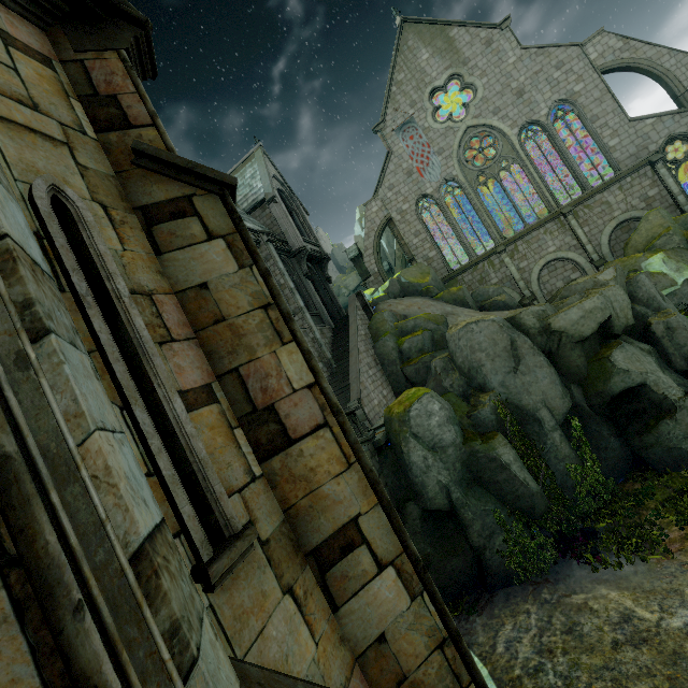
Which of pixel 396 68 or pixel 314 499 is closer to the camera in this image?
pixel 314 499

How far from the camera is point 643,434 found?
12.6 m

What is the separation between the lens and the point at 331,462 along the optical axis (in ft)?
11.0

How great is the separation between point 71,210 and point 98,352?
4.14 feet

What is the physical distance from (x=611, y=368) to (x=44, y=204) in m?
16.0

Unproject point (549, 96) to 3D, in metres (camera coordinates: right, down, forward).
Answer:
(15.00, -18.05, 25.06)

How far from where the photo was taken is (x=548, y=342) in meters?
13.9

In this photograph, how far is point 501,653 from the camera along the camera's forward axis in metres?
9.42

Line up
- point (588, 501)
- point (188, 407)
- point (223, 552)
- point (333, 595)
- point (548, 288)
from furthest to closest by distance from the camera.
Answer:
1. point (548, 288)
2. point (588, 501)
3. point (333, 595)
4. point (188, 407)
5. point (223, 552)

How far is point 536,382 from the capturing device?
13398 millimetres

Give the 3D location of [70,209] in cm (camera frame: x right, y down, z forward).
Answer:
(-217, -107, 273)

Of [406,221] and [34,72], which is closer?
[34,72]

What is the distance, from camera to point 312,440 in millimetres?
3344

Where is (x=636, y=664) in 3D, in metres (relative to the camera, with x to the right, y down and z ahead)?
(6.45, 7.06, 7.57)

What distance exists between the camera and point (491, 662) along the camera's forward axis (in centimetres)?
927

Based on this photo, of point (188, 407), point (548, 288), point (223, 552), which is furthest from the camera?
point (548, 288)

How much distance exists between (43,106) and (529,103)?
32.0m

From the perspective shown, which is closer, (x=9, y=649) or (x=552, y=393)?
(x=9, y=649)

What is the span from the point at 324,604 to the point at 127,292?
10.1 ft

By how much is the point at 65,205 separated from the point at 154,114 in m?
1.69

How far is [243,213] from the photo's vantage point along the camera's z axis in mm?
23703

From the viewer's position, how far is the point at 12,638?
40.1 inches

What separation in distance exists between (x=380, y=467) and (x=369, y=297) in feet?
60.7
